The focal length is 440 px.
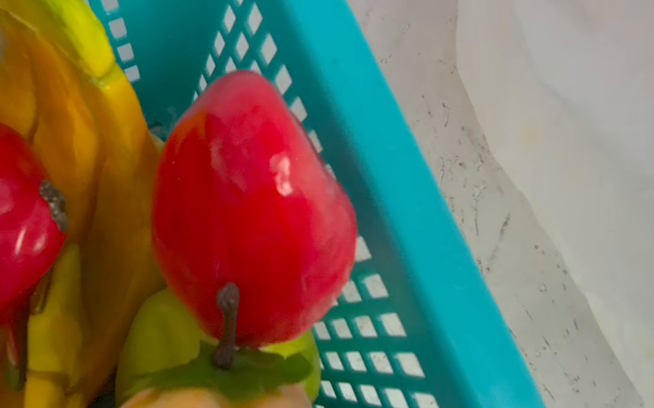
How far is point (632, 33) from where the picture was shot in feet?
0.964

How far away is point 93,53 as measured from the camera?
0.290 ft

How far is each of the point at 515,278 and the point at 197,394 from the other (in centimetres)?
19.9

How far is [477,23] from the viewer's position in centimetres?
26.9

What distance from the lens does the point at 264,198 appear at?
0.085m

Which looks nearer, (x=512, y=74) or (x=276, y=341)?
(x=276, y=341)

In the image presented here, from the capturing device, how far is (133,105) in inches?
4.27

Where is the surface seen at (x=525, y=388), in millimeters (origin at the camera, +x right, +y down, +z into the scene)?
(44, 40, 118)

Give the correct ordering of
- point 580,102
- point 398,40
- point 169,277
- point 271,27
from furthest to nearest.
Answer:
point 580,102 → point 398,40 → point 271,27 → point 169,277

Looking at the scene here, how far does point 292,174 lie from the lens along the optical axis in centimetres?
8.6

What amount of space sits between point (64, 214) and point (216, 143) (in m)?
0.052

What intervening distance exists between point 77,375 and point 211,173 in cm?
7.5

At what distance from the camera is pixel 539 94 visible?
270 millimetres

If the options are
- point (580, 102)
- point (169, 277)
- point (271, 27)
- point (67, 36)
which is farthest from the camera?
point (580, 102)

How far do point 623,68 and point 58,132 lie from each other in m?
0.295

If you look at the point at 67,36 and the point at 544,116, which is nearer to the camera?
the point at 67,36

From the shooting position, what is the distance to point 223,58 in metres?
0.161

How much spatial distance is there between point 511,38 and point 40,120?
0.811 feet

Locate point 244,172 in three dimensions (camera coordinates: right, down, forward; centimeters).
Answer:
(-1.6, -0.6, 8.3)

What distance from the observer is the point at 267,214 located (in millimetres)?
87

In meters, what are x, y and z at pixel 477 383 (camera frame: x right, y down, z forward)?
(0.033, 0.039, 0.115)

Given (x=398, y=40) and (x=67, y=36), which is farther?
(x=398, y=40)

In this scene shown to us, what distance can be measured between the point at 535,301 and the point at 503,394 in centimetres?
14.2
